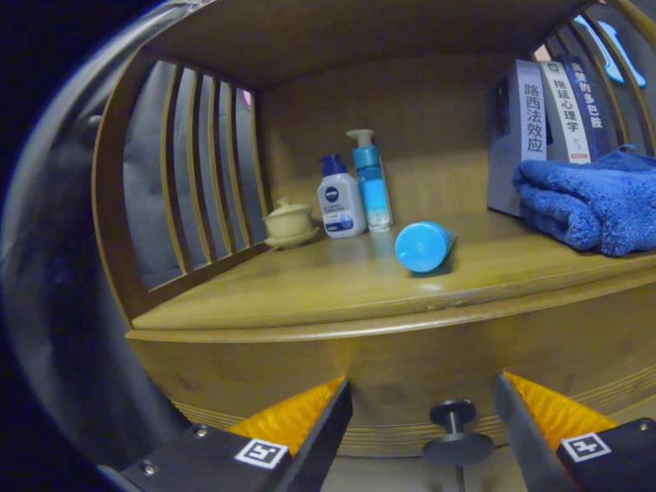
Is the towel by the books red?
No, it's blue.
Which one's nearer, pixel [481, 180] or the folded blue towel located at [622, 201]?
The folded blue towel located at [622, 201].
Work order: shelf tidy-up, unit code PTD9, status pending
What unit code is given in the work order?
The unit code in the work order is PTD9.
Which sits closer to the camera, pixel [383, 326] or the blue pump bottle located at [372, 177], in this frame?
Pixel [383, 326].
Farther one, the small lidded cup located at [288, 220] or the closed drawer located at [417, 367]?
The small lidded cup.
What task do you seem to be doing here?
I seem to be handling or tidying items on a wooden shelf, though the exact step isn't clear.
closer to camera: pixel [473, 317] or the white bottle located at [341, 199]?
Pixel [473, 317].
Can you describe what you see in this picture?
A two-fingered gripper with orange pads is in front of a wooden shelf holding a lidded cup, bottles, a blue-capped item lying on its side, books and a blue towel, with a dark knob below.
